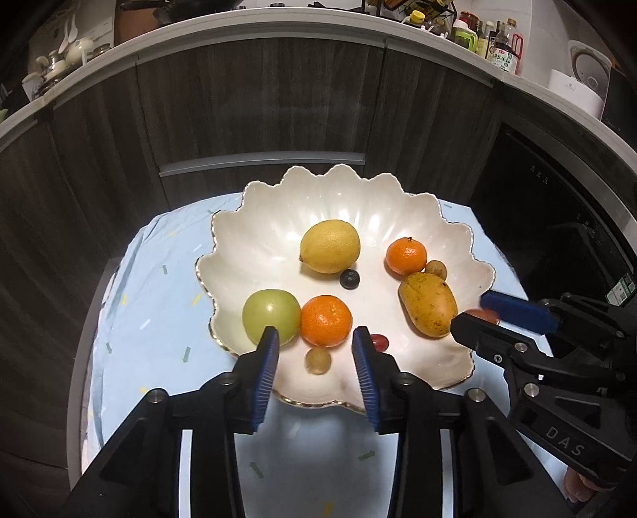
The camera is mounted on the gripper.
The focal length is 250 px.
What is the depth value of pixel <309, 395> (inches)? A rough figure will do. 6 in.
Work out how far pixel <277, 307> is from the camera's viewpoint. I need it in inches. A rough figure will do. 7 in.
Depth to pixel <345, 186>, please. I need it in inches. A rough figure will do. 12 in.
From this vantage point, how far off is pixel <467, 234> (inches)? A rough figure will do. 9 in.
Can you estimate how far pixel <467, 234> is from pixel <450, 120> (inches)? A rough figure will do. 20 in.
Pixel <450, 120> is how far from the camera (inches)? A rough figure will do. 20 in.
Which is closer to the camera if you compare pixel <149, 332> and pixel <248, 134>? Pixel <149, 332>.
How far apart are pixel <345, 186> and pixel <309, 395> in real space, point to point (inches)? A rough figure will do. 10 in.
